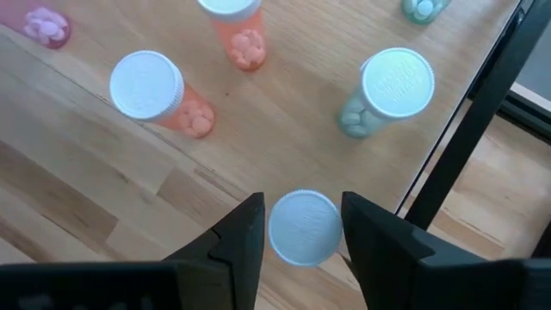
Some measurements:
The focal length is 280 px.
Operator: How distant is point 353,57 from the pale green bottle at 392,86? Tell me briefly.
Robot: About 7.3 cm.
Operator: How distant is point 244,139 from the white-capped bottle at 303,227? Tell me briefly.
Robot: About 7.9 cm.
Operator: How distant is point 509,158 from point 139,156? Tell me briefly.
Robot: About 41.2 cm.
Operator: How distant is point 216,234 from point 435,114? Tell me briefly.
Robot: About 14.5 cm.
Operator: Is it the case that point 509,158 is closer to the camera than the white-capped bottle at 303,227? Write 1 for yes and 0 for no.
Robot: 0
